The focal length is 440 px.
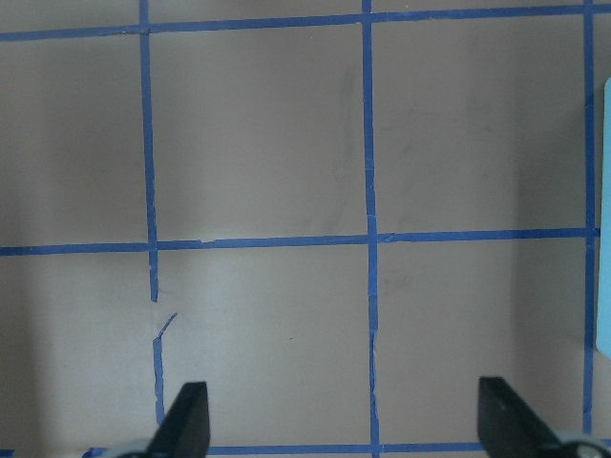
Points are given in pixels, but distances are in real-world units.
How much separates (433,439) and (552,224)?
0.900 ft

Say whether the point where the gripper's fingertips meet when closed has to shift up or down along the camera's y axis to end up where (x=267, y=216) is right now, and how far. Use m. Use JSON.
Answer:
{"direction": "up", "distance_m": 0.072}

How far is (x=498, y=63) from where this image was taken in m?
0.48

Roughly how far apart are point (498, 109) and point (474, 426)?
355 mm

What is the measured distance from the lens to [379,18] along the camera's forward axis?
0.48m

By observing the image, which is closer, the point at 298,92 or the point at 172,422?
the point at 172,422

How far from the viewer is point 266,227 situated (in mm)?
495

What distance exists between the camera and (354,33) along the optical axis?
0.48 meters

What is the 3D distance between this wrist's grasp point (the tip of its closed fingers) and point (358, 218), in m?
0.34

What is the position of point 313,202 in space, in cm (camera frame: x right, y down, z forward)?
(0.7, -2.9, 49.2)

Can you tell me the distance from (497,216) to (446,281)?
0.09 meters

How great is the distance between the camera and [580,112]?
0.48 m

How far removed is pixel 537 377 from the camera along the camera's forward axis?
19.52 inches

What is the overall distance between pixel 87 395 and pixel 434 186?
463 mm

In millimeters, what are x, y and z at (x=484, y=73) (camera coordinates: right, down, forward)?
(190, -167, 477)

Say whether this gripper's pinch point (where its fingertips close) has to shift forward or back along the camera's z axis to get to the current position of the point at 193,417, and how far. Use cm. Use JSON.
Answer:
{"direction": "back", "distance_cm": 3.3}

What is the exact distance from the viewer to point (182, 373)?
509mm

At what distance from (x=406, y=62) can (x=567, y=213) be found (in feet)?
0.79

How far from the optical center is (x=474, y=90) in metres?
0.48

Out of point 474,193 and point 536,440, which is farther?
point 474,193

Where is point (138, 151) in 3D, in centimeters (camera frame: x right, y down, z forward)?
(-18.8, -8.7, 49.4)

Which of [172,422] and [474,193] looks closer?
[172,422]

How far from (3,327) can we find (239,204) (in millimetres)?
312

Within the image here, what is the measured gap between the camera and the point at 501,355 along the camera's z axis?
495 mm

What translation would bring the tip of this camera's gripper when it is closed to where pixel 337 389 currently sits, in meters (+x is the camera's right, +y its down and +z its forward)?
(0.022, 0.125, 0.344)
